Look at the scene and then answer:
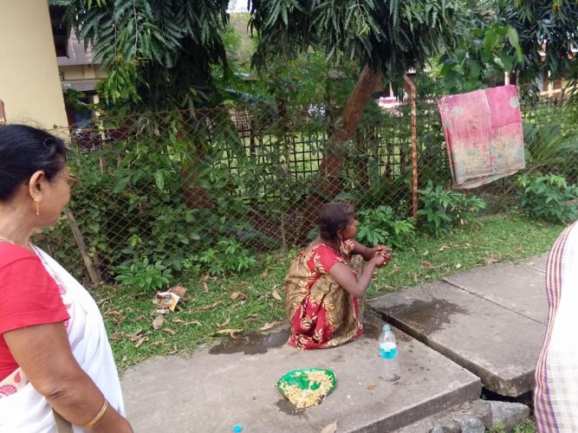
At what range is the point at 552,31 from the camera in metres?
6.78

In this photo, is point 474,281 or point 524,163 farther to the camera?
point 524,163

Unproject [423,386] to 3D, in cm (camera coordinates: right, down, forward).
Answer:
(75, 96, 285)

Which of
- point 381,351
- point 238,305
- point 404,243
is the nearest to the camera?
point 381,351

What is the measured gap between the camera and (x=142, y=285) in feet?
14.0

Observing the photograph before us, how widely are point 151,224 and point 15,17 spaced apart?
2.08m

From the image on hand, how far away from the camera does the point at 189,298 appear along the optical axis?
14.2ft

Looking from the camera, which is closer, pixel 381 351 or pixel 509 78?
pixel 381 351

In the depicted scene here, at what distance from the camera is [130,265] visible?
4599 mm

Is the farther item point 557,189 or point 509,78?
point 509,78

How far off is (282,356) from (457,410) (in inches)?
43.9

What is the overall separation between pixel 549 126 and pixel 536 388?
516 centimetres

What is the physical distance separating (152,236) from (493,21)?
16.7 ft

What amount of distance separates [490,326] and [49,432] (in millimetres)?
2900

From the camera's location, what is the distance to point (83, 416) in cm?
143

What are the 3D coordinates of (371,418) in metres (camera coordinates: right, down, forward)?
(0.42, 1.03, 2.59)

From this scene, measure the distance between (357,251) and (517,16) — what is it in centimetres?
517

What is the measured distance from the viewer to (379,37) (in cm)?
393

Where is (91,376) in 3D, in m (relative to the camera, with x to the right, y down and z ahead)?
(-0.59, 0.48, 1.57)

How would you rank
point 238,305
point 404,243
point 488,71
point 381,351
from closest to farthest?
point 381,351 < point 238,305 < point 404,243 < point 488,71

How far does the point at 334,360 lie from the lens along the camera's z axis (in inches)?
125

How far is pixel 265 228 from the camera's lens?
5.08m

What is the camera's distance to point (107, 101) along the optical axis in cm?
438
